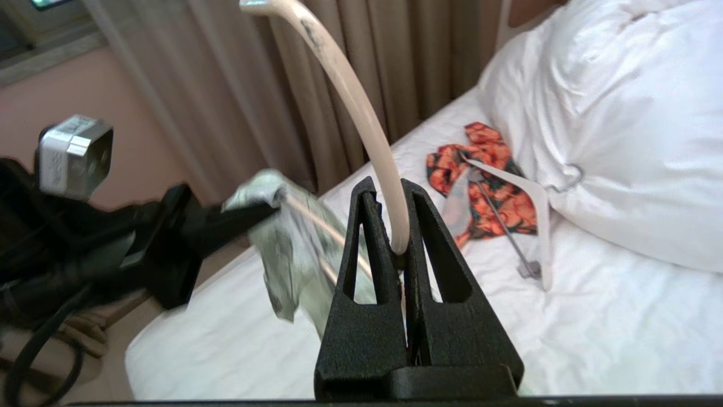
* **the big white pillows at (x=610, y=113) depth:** 0.807 m
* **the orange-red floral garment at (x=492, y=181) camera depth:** 1.035 m
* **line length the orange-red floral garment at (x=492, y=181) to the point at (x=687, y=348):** 0.551 m
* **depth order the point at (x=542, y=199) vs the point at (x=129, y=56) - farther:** the point at (x=129, y=56)
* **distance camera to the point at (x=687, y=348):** 0.695 m
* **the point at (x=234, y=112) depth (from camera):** 1.707 m
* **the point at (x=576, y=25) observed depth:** 0.870 m
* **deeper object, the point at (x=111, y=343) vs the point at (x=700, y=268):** the point at (x=111, y=343)
